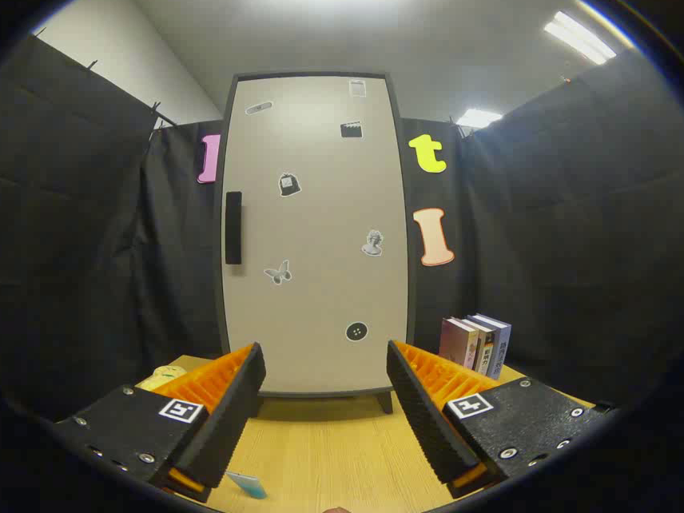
What's the depth to the tall pale cabinet?
44 cm
In the real world, how wide is the tall pale cabinet?
32 cm
I want to know how far the tall pale cabinet at (316, 233) is from the dark vertical handle at (233, 227).
14 cm
